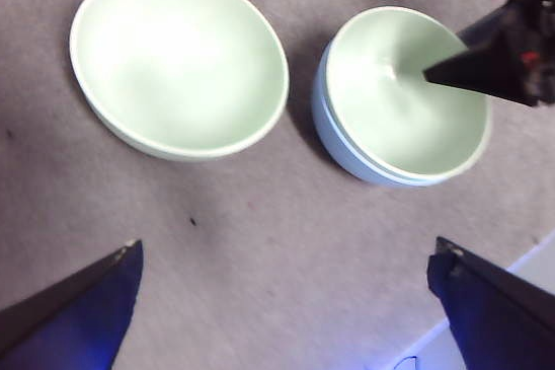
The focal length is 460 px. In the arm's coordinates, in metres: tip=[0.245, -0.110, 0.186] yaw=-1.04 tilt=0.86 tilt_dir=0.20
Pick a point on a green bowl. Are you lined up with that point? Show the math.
Green bowl: pixel (180, 64)
Spot straight below the gripper: (186, 324)
Offset right in the image ≈ -0.023 m
Offset up in the image ≈ 0.182 m
Image right, in the arm's axes = (cos(yaw), sin(yaw)) = (cos(-1.04), sin(-1.04)) = (0.506, -0.862)
Image up, in the arm's axes = (-sin(yaw), cos(yaw)) = (0.862, 0.506)
Move = offset right × image right + offset up × image up = -0.023 × (0.506, -0.862) + 0.182 × (0.862, 0.506) = (0.145, 0.112) m
Target = tip + move = (0.245, -0.110) + (0.145, 0.112) = (0.390, 0.002) m
Distance to move = √(0.145² + 0.112²) = 0.183 m
Lined up (within 0.02 m)? 0.183 ≥ 0.02, so no
